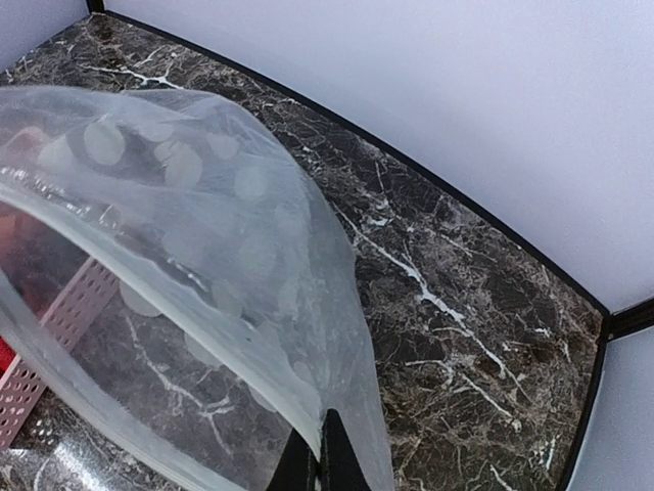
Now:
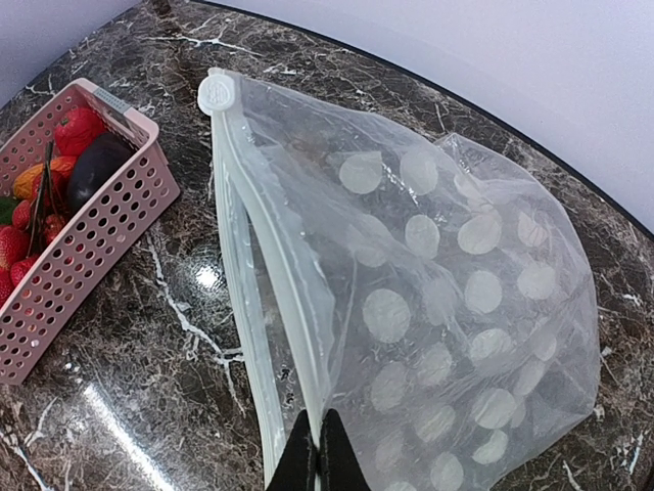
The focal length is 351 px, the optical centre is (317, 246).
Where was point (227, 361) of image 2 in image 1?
[210, 414]
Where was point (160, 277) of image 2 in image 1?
[136, 341]
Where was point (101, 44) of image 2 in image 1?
[41, 68]
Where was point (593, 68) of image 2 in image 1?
[522, 140]
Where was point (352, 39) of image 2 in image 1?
[296, 87]
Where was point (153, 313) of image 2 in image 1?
[134, 376]
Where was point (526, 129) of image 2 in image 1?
[455, 184]
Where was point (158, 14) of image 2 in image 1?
[100, 39]
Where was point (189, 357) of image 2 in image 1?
[175, 413]
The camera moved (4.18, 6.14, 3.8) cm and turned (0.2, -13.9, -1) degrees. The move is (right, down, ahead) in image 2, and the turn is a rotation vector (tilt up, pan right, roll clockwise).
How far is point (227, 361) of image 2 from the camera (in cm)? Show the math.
In image 1: (210, 414)
Lens distortion: too large to triangulate
Depth ≈ 25.6 cm
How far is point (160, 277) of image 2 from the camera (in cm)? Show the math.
In image 1: (136, 341)
Lens distortion: too large to triangulate
Depth ≈ 29.0 cm
